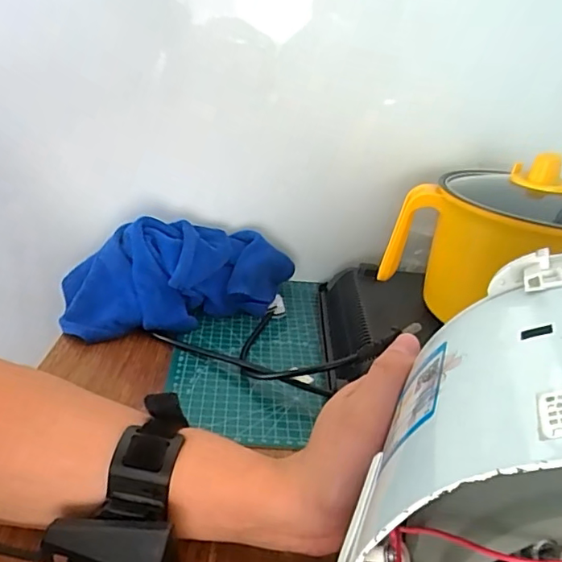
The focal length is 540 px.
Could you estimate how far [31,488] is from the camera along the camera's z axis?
30.2 centimetres

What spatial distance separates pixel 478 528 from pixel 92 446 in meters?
0.22

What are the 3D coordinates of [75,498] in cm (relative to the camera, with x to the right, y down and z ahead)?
(-11.7, 12.4, 30.4)

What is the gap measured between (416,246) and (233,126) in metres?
0.82

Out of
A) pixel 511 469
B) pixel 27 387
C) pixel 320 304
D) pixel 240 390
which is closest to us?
pixel 511 469

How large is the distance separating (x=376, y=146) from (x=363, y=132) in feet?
0.16

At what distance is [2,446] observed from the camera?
0.31 meters

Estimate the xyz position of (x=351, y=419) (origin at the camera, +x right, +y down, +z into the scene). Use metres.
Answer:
(0.038, 0.075, 0.288)

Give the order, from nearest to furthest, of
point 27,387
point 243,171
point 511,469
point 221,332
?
point 511,469 < point 27,387 < point 221,332 < point 243,171

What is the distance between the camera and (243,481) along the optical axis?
297mm

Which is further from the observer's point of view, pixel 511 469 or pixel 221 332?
pixel 221 332

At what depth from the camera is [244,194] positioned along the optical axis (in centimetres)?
148.9

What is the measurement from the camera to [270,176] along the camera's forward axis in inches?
56.50

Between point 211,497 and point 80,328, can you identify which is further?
point 80,328

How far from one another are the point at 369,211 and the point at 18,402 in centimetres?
116.5

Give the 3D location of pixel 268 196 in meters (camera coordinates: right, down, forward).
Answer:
(-0.035, -0.236, 1.486)

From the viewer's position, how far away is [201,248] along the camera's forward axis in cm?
56.6

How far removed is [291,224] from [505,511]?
1.35 m

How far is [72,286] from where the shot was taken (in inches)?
22.39

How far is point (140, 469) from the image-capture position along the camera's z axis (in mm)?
303

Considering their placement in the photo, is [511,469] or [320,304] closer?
[511,469]

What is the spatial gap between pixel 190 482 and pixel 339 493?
85 millimetres

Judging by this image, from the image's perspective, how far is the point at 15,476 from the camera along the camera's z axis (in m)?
0.30
